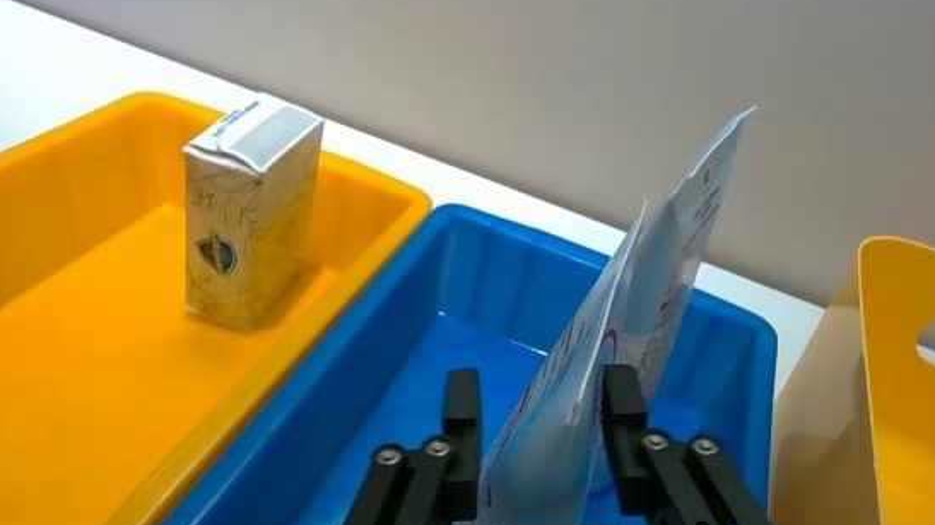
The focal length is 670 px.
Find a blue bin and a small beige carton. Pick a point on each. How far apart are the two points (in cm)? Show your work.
Blue bin: at (337, 418), depth ≈ 27.3 cm
Small beige carton: at (250, 214), depth ≈ 27.6 cm
Offset in the image plane ≈ 9.1 cm
Depth offset = 27.6 - 27.3 = 0.3 cm
Straight-line distance = √(offset in the image plane² + depth offset²) = √(9.1² + 0.3²) = 9.1 cm
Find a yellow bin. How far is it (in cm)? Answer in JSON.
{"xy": [74, 334], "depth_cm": 30.8}
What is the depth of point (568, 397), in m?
0.161
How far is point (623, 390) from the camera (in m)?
0.162
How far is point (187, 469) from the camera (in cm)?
19.8
